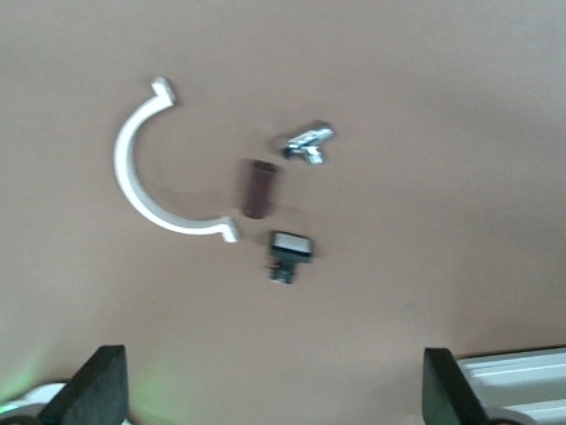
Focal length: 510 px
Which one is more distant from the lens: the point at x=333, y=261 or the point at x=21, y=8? the point at x=333, y=261
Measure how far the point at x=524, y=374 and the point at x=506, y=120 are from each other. roughly 35.1 cm
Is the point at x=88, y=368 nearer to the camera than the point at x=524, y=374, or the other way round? the point at x=88, y=368
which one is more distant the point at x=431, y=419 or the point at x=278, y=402 the point at x=278, y=402
